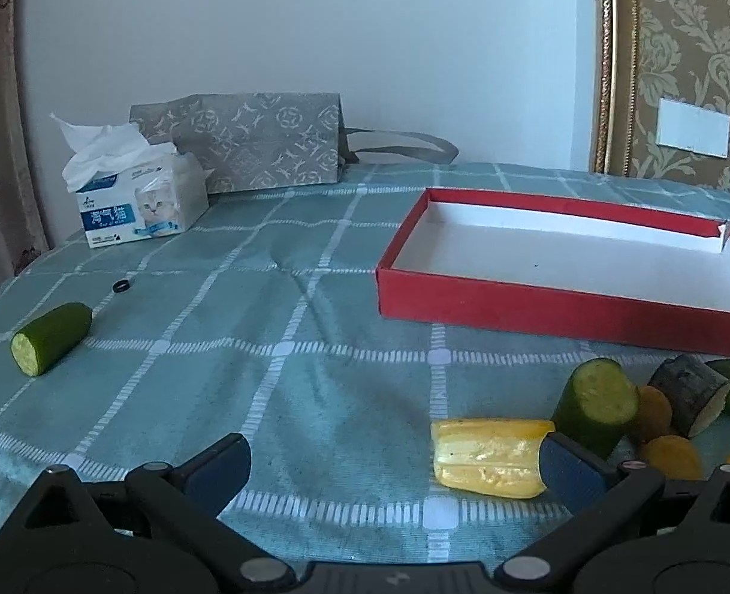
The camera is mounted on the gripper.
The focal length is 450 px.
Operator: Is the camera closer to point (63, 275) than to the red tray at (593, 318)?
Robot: No.
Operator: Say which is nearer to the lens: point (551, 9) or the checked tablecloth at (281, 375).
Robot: The checked tablecloth at (281, 375) sits closer.
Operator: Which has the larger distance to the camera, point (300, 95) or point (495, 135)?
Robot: That's point (495, 135).
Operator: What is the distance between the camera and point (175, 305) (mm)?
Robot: Its depth is about 316 millimeters.
